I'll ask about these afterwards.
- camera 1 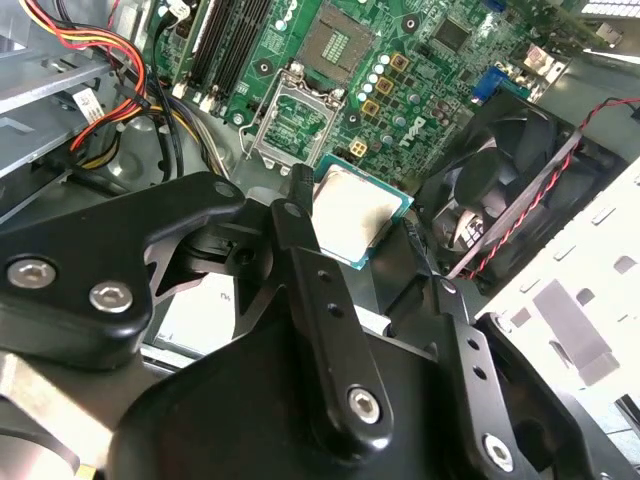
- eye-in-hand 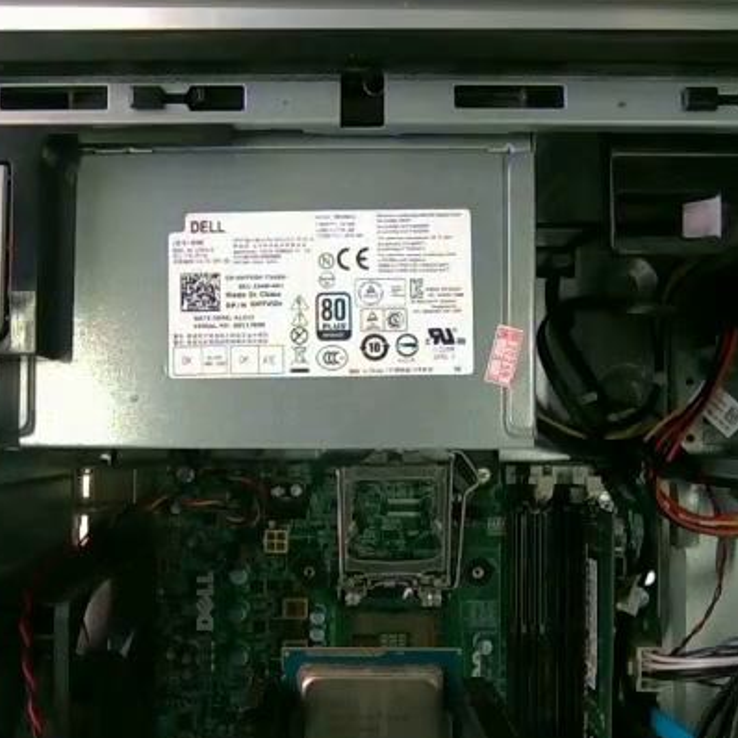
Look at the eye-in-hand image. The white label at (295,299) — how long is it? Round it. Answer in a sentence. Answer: The real-world length of the white label at (295,299) comes to approximately 8 cm.
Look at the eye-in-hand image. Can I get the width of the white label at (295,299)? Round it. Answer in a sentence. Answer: In reality, the white label at (295,299) is 4 cm wide.
